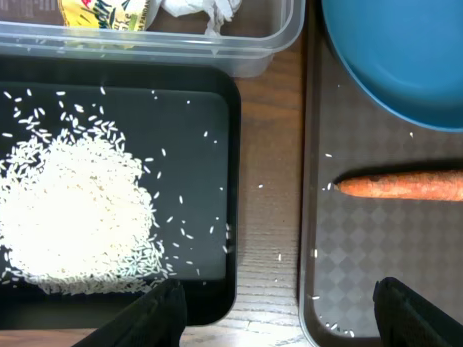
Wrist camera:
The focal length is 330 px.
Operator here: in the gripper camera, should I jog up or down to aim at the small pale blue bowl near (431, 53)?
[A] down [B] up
B

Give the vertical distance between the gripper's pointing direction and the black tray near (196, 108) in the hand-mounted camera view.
up: 9 mm

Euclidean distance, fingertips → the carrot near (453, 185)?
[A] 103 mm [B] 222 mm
B

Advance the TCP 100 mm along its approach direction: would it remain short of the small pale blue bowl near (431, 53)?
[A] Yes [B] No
A

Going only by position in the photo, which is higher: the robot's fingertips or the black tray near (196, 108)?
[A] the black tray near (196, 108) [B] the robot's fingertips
A

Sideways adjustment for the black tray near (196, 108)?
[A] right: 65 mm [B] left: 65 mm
B

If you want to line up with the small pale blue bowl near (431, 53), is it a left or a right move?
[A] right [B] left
A

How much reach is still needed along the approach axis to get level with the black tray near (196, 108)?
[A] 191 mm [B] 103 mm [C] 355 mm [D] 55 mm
A

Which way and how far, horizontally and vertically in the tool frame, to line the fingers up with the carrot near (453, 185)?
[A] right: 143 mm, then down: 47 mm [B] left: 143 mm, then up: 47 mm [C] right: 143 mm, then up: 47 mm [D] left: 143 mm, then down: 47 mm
A

